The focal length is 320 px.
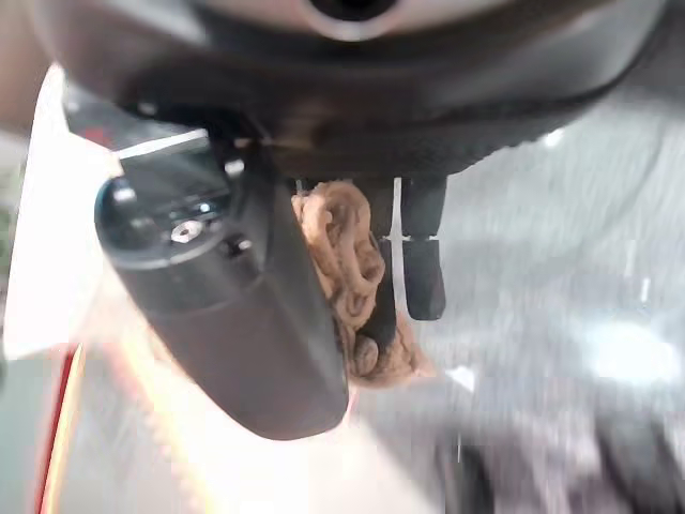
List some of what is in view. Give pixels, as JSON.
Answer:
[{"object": "cloth", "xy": [353, 284]}]

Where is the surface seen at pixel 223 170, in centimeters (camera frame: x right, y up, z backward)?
(-2.2, 1.8, -6.1)

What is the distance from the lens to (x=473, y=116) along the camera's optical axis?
0.185 ft

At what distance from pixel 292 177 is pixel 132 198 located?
3.9 centimetres

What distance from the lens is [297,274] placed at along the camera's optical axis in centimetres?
7.7

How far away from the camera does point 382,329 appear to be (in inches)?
4.93

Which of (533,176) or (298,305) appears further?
(533,176)

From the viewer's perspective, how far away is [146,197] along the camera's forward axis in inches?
2.43

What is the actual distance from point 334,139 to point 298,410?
7.3 centimetres

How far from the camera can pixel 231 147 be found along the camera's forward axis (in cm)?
6.2

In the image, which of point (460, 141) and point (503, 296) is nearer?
point (460, 141)

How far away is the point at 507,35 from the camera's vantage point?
4.2 centimetres

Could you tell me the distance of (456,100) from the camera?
52 millimetres

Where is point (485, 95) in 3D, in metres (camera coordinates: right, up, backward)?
(0.023, 0.027, -0.051)

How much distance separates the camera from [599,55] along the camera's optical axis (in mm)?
44

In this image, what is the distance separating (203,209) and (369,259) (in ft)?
0.206

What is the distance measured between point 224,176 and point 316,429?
0.263ft

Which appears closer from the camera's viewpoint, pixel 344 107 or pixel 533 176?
pixel 344 107
